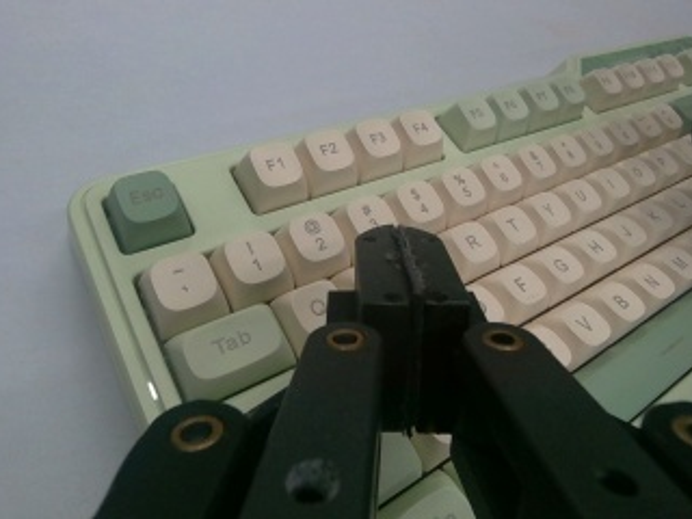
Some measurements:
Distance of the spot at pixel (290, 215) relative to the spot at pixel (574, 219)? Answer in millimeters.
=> approx 101 millimeters
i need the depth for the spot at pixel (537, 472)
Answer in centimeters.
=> 5.0 centimeters.
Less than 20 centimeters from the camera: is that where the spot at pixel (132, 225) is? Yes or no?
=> yes
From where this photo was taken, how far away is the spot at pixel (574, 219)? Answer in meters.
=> About 0.167 meters from the camera.
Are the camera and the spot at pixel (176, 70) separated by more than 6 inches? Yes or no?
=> yes
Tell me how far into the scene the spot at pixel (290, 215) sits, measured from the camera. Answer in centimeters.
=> Close to 14.2 centimeters.
